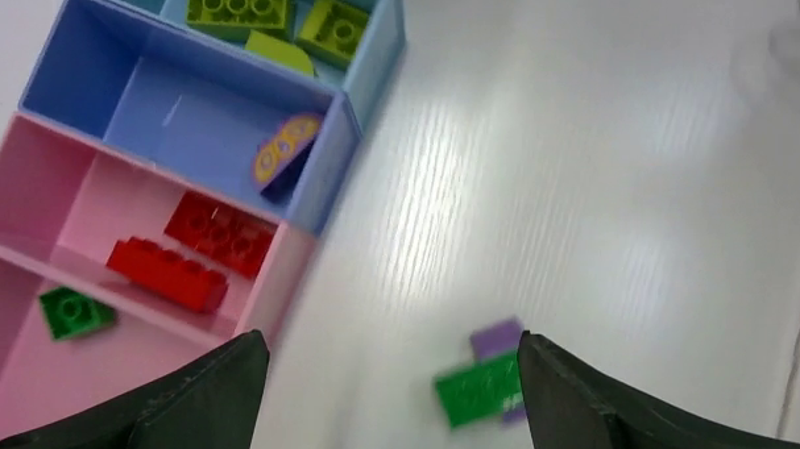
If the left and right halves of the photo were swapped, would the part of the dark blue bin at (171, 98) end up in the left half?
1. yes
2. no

2. no

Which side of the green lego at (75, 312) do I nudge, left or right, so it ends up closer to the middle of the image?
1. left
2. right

1. left

